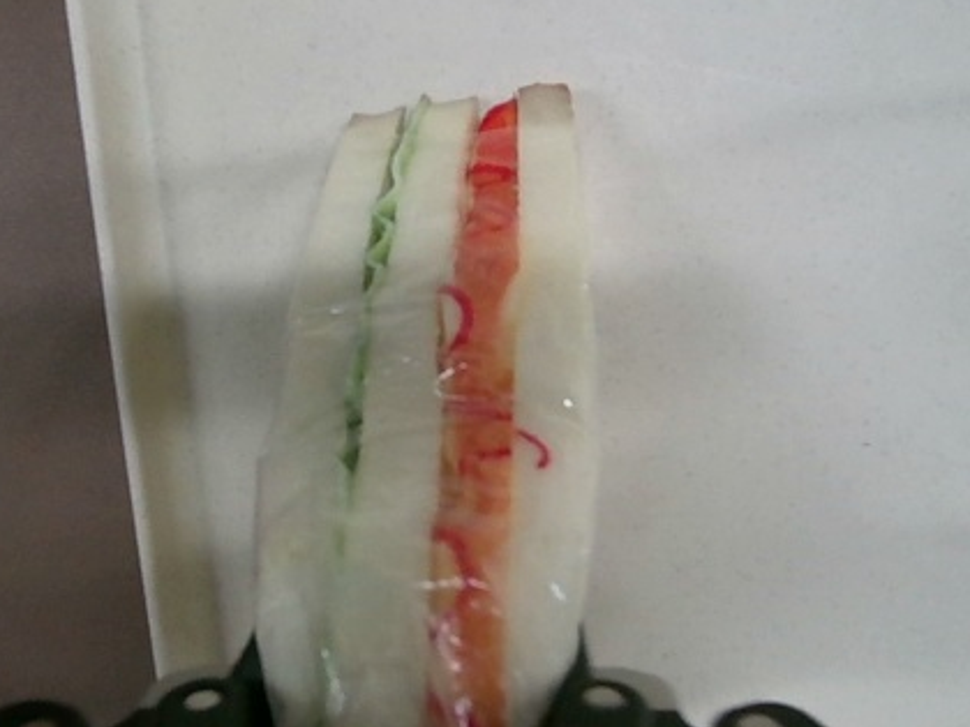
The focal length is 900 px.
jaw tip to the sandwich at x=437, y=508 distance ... 5.1 cm.
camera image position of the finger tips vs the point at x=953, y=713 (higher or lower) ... Higher.
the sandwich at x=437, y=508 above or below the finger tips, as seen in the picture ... Above.
